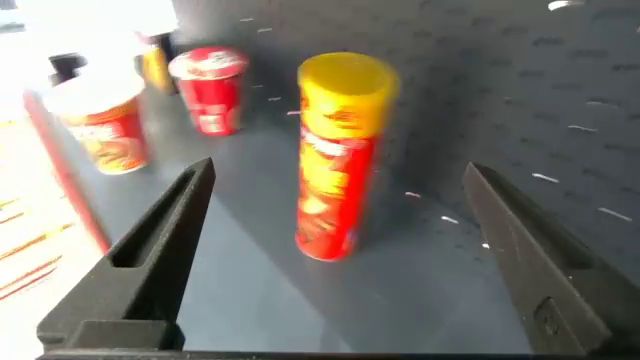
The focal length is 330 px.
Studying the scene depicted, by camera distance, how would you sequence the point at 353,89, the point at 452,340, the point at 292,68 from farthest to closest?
the point at 292,68
the point at 452,340
the point at 353,89

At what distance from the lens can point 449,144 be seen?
364 mm

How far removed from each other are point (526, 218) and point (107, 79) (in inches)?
18.37

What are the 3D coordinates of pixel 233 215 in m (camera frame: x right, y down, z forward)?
(-0.107, 0.047, 0.414)

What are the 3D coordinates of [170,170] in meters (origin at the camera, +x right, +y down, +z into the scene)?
(-0.209, -0.011, 0.462)

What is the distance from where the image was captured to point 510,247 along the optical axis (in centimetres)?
9.4

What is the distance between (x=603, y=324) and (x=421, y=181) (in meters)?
0.362

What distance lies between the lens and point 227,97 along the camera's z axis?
0.477 metres

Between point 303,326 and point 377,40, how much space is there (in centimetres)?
31.5

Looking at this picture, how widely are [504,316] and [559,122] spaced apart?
200 millimetres

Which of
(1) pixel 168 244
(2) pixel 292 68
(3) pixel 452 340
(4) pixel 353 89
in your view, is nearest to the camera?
(1) pixel 168 244

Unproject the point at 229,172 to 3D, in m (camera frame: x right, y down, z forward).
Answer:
(-0.127, -0.008, 0.469)

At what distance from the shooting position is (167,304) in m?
0.083

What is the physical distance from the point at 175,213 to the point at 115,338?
38 millimetres

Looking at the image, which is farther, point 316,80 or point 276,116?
point 276,116

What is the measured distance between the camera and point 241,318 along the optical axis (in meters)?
0.322

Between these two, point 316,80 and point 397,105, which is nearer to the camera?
point 316,80

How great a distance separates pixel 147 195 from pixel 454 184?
0.388 m

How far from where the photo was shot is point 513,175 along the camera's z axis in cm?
32.6

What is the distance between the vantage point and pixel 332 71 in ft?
0.816

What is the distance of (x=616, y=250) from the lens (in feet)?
0.936

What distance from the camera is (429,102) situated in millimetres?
358
